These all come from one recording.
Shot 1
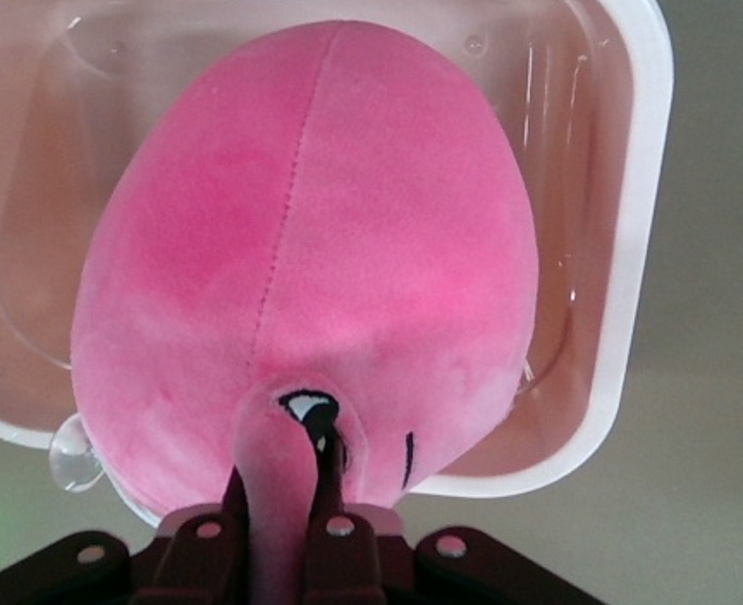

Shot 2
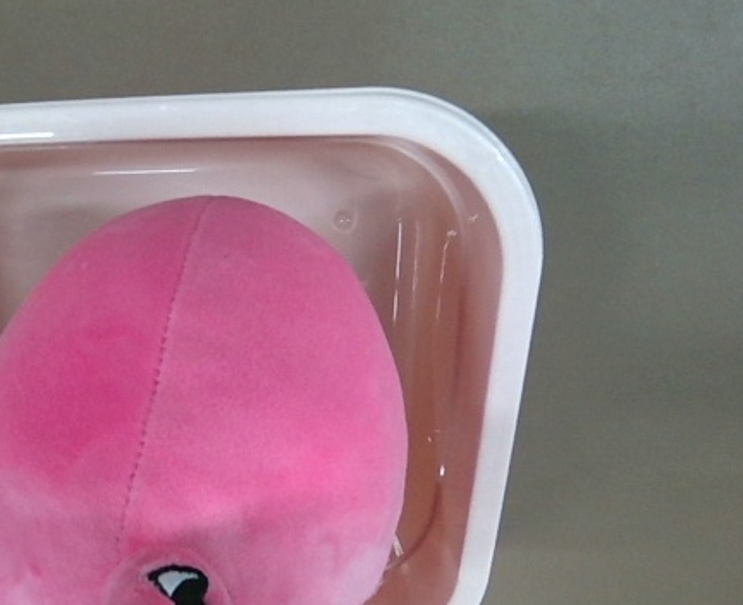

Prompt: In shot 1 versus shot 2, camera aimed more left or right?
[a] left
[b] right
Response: a

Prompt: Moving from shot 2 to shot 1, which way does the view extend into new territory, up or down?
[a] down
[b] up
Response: a

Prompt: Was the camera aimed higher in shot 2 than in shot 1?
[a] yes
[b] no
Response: a

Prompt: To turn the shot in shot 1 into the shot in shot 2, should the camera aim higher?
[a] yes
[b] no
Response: a

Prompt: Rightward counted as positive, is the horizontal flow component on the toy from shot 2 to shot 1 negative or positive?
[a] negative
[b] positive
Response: b

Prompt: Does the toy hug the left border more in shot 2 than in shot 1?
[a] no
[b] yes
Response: b

